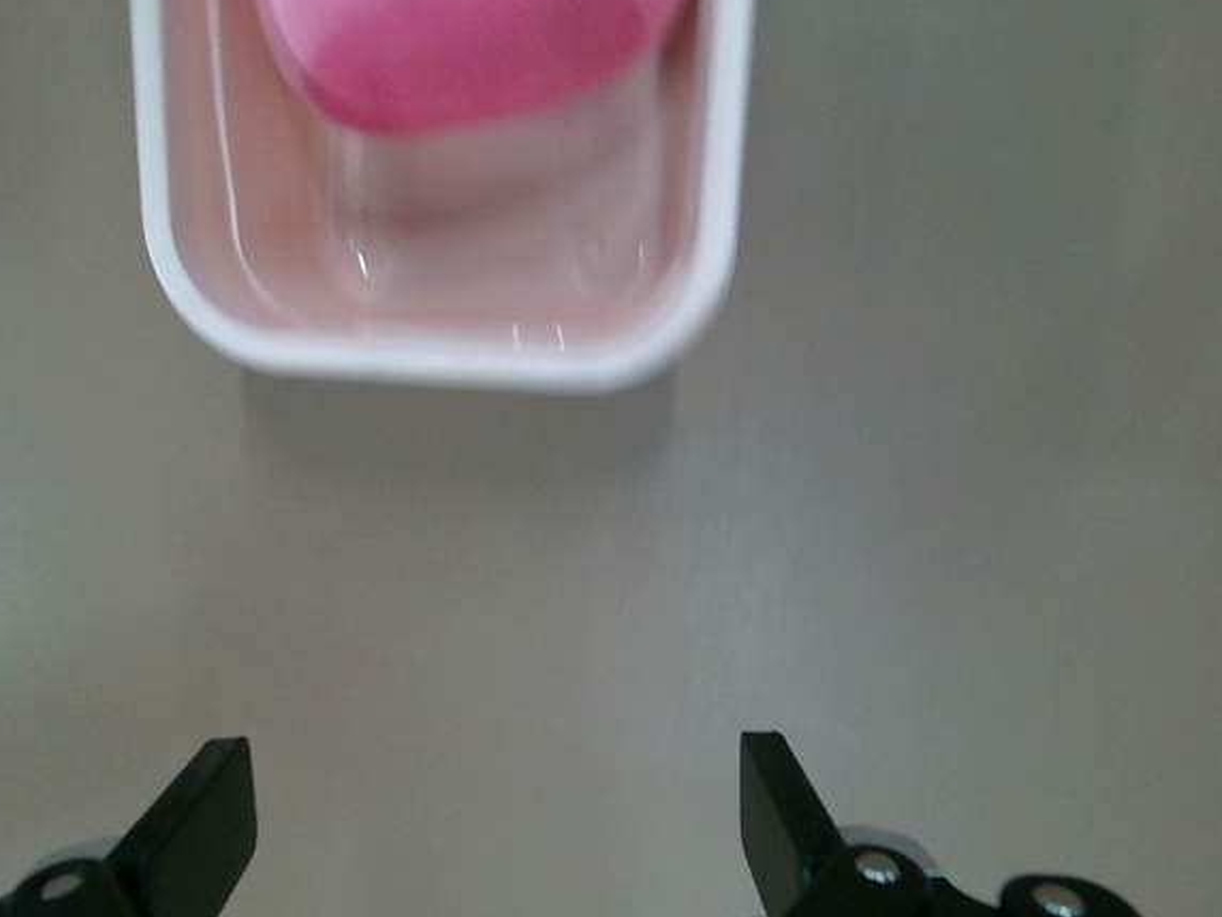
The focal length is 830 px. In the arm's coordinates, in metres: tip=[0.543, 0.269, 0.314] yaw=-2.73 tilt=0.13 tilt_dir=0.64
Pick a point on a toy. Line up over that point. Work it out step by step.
Toy: at (475, 20)
Going straight down, the gripper lands at: (599, 472)
Error right in the picture ≈ -0.041 m
Error up in the picture ≈ 0.206 m
Picture right, in the arm's axes = (cos(yaw), sin(yaw)) = (cos(-2.73), sin(-2.73)) = (-0.916, -0.400)
Picture up, in the arm's axes = (-sin(yaw), cos(yaw)) = (0.400, -0.916)
Move = error right × picture right + error up × picture up = -0.041 × (-0.916, -0.400) + 0.206 × (0.400, -0.916) = (0.120, -0.172) m
New position = tip + move = (0.543, 0.269) + (0.120, -0.172) = (0.663, 0.097) m
Distance to move = √(0.120² + (-0.172)²) = 0.210 m
Already lined up (within 0.02 m)? 0.210 ≥ 0.02, so no
